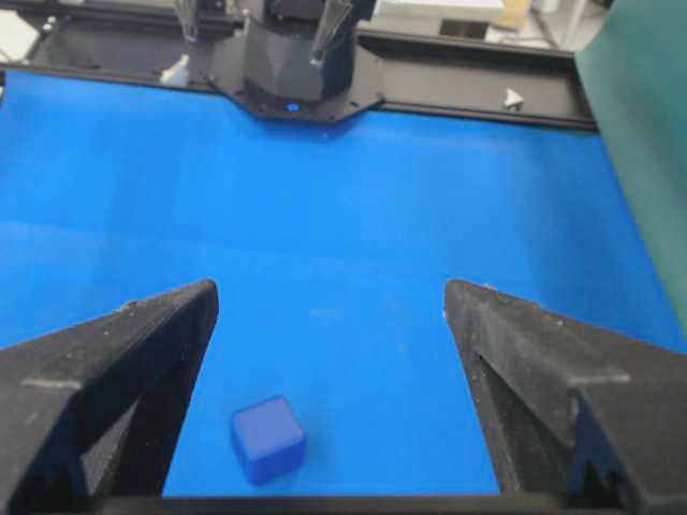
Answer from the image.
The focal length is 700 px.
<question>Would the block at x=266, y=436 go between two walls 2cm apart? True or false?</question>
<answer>false</answer>
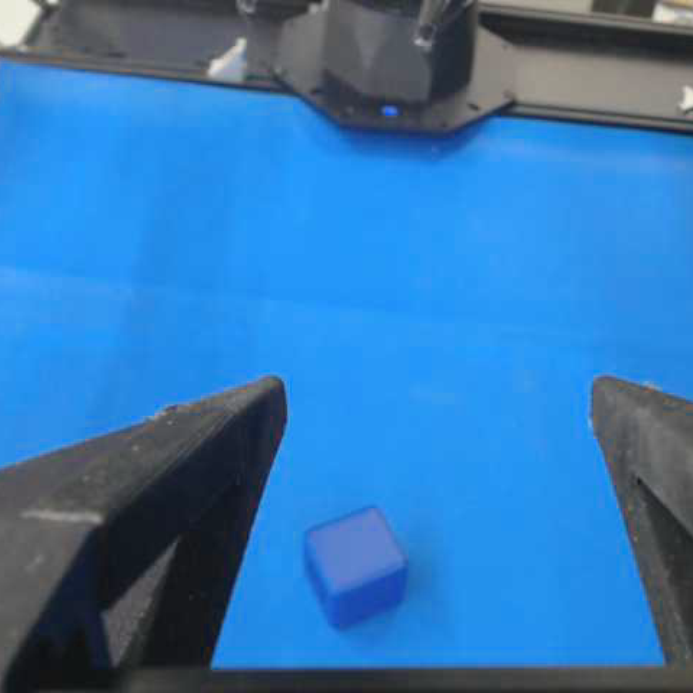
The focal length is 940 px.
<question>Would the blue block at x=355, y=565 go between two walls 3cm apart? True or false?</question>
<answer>false</answer>
